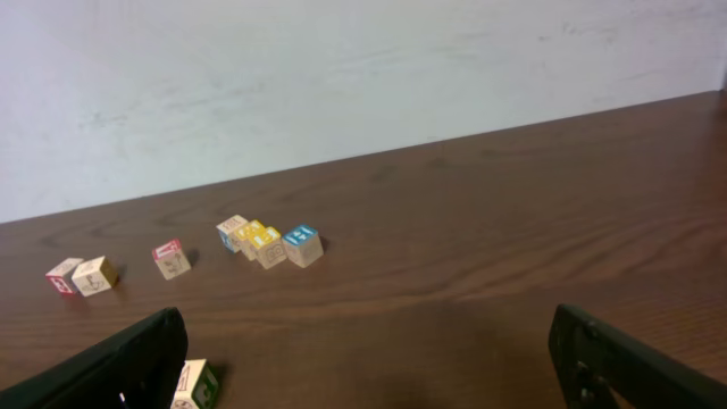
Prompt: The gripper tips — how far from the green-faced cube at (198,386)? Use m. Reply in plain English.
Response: The green-faced cube at (198,386) is located 0.224 m from the end effector's fingertips.

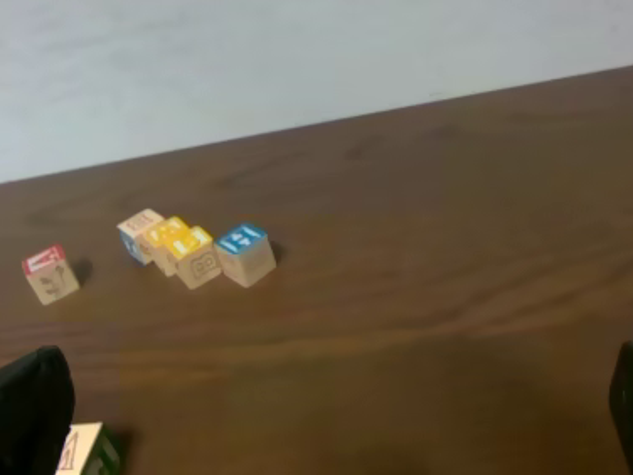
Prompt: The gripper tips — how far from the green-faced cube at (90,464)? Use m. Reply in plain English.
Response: The green-faced cube at (90,464) is located 0.224 m from the end effector's fingertips.

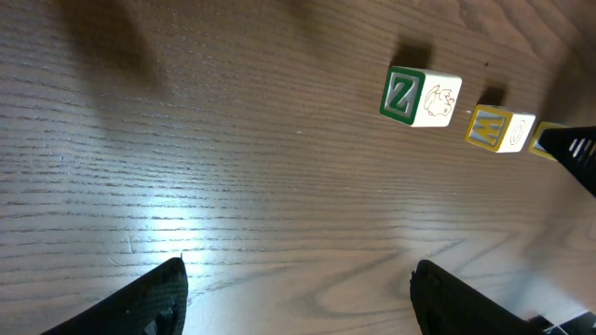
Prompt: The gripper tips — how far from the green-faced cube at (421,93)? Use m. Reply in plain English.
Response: The green-faced cube at (421,93) is located 0.121 m from the end effector's fingertips.

